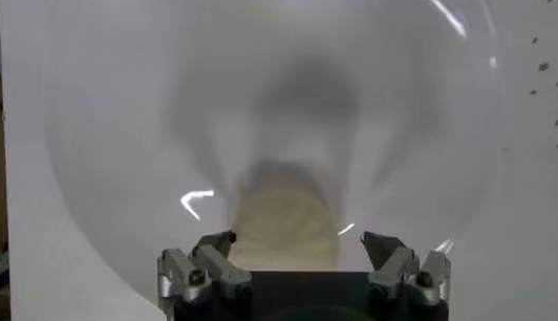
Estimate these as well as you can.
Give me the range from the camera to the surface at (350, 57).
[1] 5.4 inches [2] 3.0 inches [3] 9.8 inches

3

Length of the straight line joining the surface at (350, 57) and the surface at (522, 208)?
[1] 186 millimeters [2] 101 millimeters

1

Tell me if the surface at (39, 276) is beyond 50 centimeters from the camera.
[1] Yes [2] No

2

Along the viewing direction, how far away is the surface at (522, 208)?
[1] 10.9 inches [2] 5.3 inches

1

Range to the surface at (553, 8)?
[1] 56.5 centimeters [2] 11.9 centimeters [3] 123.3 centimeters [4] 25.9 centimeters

4

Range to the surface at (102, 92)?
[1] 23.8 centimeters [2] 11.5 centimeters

1

